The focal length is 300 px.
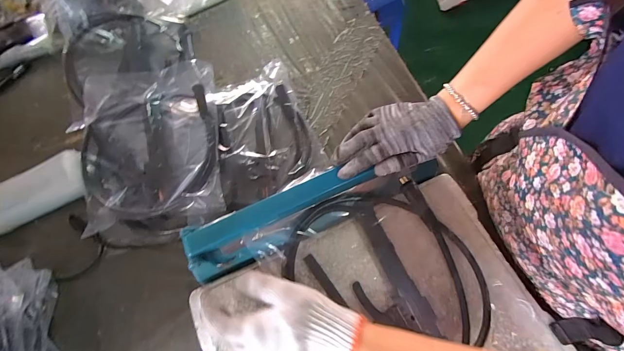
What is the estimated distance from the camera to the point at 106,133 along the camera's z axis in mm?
529

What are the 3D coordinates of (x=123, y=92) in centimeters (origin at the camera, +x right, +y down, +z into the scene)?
(-35.3, -15.5, 56.4)

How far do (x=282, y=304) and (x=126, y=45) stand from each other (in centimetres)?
60.6

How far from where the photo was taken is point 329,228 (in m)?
0.43

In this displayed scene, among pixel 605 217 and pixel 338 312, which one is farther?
pixel 338 312

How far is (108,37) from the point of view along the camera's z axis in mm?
615

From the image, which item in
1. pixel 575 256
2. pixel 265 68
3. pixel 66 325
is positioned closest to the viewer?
pixel 575 256

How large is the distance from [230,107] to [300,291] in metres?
0.39

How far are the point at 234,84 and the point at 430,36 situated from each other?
139.2 centimetres

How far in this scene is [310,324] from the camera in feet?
0.92

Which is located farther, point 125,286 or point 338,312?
point 125,286

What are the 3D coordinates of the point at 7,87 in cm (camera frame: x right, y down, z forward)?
(-63.6, -18.4, 62.9)

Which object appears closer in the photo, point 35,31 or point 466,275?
point 466,275

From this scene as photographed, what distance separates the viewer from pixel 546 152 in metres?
0.26

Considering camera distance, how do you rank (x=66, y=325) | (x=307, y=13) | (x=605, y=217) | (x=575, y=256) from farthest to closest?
1. (x=307, y=13)
2. (x=66, y=325)
3. (x=575, y=256)
4. (x=605, y=217)

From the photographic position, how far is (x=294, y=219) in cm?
41.2

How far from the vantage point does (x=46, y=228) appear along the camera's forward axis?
509 mm

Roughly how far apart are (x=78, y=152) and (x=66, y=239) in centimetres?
15.1

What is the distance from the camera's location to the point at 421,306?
0.36 m

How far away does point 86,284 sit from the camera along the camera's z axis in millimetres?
472

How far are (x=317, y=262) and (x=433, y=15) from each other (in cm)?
170.2

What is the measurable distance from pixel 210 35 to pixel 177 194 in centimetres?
39.5

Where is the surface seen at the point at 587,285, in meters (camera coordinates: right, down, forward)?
(0.203, 0.081, 0.222)
